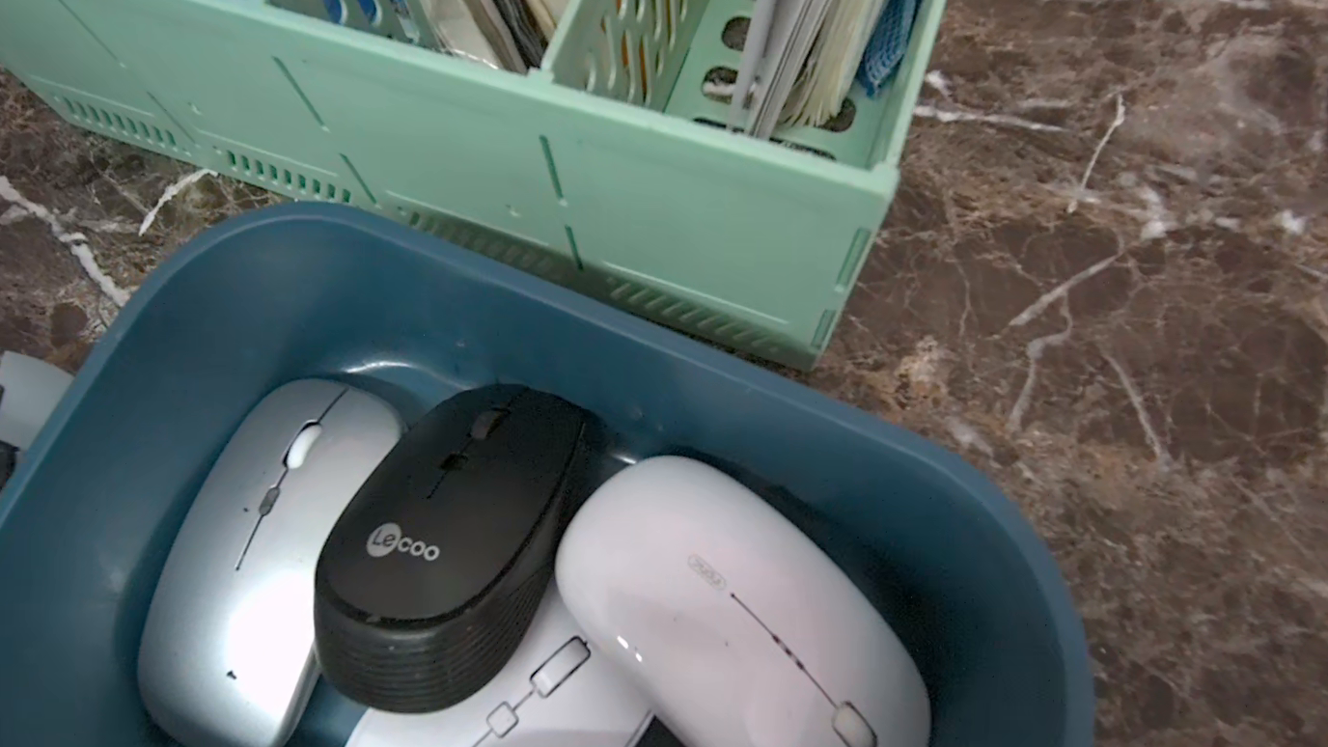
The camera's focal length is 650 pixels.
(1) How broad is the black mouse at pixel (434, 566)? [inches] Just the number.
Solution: 2.2
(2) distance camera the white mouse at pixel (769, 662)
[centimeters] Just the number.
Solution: 15.9
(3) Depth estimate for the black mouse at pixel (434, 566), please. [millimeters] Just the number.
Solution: 160
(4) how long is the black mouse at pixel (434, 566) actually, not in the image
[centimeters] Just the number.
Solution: 9.4
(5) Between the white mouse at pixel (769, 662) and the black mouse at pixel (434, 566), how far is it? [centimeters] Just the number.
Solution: 8.5
